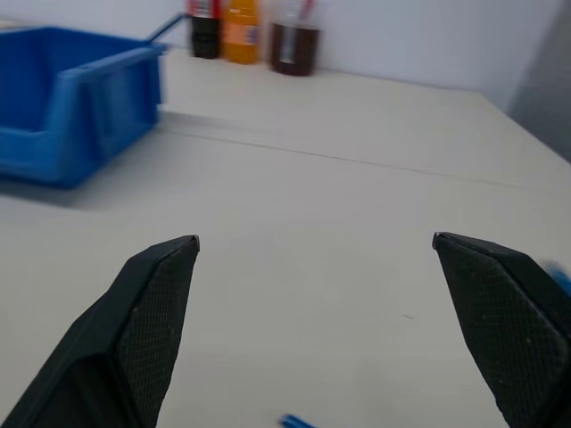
> depth of pixel (118, 331)
[1] 0.57 m
[2] 0.27 m
[3] 0.06 m
[4] 0.13 m
[3]
> Please verify whether the lens is less than 0.4 m from pixel (206, 23).
[1] Yes
[2] No
[2]
> am i right that pixel (365, 172) is further from camera than pixel (266, 59)
[1] No
[2] Yes
[1]
> Guess how far pixel (197, 45) is from the lens.
[1] 0.17 m
[2] 0.32 m
[3] 0.60 m
[4] 0.09 m
[3]
> How far do you reckon pixel (365, 172) is from pixel (266, 59)?
[1] 0.39 m
[2] 0.16 m
[3] 0.10 m
[4] 0.25 m
[1]
